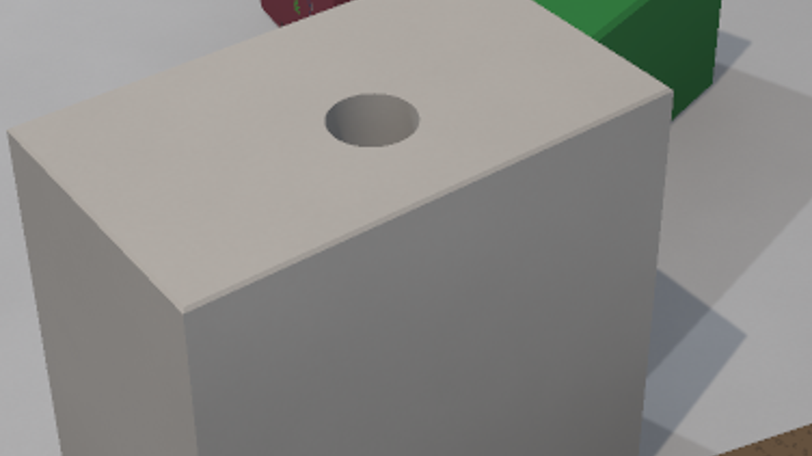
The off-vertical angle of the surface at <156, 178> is 90 deg.
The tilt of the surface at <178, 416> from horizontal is 90 deg.
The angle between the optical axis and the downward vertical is 52 deg.
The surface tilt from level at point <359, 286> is 90 deg.
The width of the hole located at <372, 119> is 1.3 cm.
